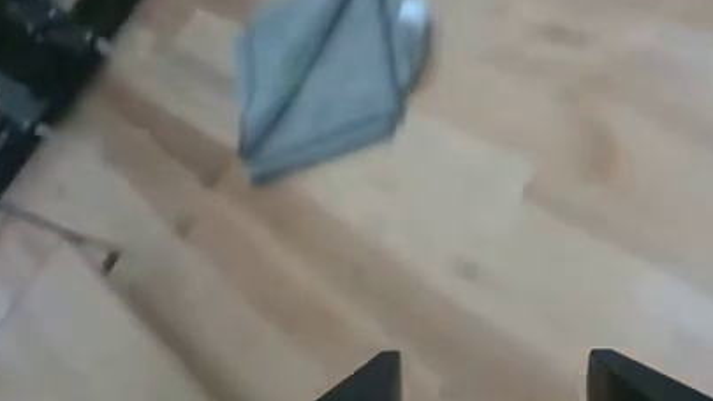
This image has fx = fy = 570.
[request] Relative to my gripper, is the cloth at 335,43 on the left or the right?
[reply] left
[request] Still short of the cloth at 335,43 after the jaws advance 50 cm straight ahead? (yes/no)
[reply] No
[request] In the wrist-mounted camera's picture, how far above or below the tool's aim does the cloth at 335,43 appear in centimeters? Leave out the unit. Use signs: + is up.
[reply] +6.6
